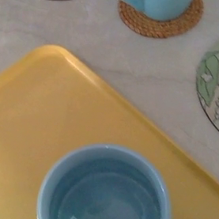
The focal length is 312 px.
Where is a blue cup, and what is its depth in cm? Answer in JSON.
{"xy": [103, 211], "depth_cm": 28.6}
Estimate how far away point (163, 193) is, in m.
0.209
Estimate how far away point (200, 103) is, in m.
0.334
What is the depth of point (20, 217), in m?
0.298
